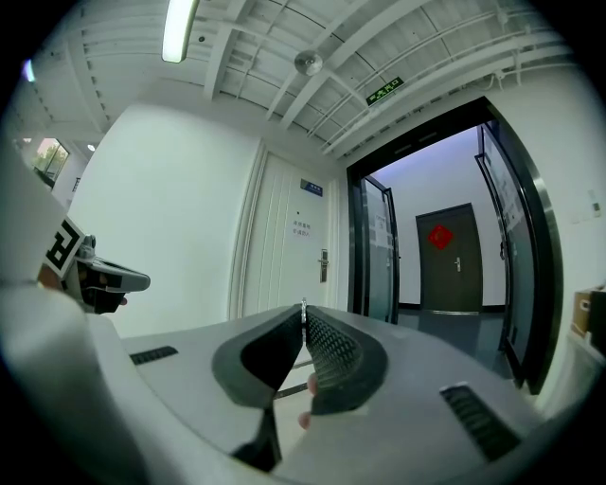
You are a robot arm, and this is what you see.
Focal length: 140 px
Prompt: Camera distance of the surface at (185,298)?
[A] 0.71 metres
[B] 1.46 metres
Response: [A] 0.71 metres

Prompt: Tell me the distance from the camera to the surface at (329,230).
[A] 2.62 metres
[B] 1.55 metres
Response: [B] 1.55 metres

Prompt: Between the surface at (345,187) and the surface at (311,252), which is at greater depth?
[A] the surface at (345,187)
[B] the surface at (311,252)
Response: [A] the surface at (345,187)

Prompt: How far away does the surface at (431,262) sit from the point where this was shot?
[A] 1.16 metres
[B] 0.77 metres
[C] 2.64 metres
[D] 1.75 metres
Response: [C] 2.64 metres

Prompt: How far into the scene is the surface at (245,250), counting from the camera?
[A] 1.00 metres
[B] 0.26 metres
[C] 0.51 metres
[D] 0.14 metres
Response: [A] 1.00 metres

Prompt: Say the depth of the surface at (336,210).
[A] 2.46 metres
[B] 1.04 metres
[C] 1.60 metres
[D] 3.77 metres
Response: [C] 1.60 metres

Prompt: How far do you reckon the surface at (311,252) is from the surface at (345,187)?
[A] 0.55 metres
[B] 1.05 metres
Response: [B] 1.05 metres

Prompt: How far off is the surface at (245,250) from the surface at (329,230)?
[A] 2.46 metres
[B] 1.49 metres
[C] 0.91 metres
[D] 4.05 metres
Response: [C] 0.91 metres

